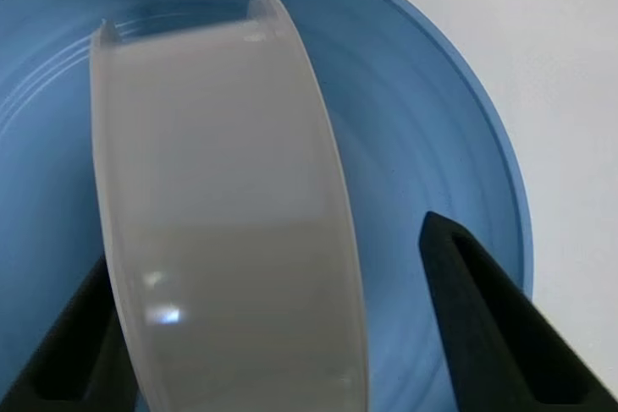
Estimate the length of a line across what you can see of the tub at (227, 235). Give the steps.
Real span: about 4.1 cm
Opposite edges: (109, 272), (353, 224)
Span in pixels = sqrt((353 - 109)^2 + (272 - 224)^2) = 249 px
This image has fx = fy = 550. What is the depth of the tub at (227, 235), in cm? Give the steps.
Depth = focal length * real span / span in pixels = 550 * 4.1 / 249 = 9.1 cm
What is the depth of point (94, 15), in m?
0.181
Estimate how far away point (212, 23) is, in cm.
18.5
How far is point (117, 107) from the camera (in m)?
0.094
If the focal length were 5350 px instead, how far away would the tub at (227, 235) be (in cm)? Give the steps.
Depth = focal length * real span / span in pixels = 5350 * 4.1 / 249 = 88.1 cm
